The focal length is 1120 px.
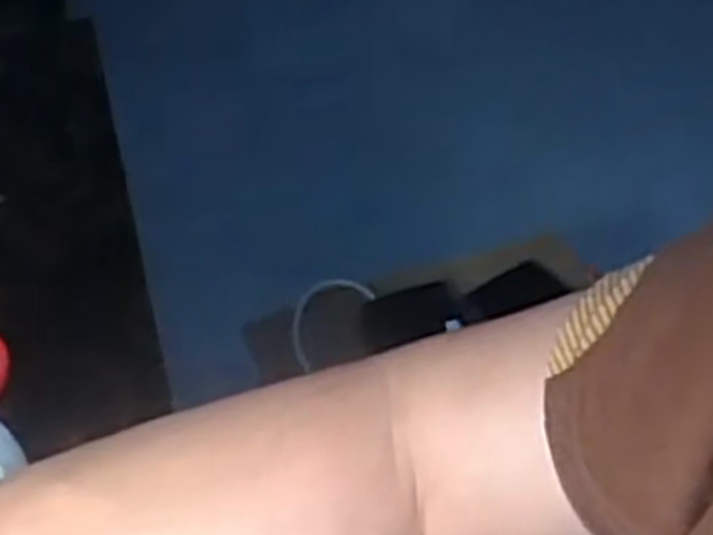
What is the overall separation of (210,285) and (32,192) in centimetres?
141.0

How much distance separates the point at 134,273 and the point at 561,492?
0.238 metres

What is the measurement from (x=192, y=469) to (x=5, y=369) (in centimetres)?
14.9

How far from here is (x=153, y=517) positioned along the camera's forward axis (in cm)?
32.4

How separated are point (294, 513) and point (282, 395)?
0.139 ft

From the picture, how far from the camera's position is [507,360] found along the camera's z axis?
32.7 cm

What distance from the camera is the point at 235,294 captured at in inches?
80.46

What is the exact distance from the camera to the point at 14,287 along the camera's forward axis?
49.0 centimetres

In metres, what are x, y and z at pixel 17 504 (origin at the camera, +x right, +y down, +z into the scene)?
(-0.101, 0.070, 0.325)

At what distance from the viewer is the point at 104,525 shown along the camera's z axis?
12.71 inches

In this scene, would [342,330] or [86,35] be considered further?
[342,330]

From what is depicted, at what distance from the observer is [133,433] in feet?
1.148

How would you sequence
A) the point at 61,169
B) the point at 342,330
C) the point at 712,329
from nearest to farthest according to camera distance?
the point at 712,329
the point at 61,169
the point at 342,330

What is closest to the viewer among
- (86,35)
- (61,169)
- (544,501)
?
(544,501)

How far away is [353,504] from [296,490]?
19mm

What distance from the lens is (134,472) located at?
0.333 m

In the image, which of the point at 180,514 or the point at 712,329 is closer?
the point at 712,329

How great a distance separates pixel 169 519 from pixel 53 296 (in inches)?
7.48

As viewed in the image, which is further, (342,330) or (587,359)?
(342,330)

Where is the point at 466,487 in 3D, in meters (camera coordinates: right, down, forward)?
(0.033, 0.066, 0.332)

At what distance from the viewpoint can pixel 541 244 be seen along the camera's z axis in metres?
0.984

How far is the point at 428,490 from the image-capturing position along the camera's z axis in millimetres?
344

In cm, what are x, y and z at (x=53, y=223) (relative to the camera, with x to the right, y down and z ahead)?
(-14.1, -2.0, 51.7)
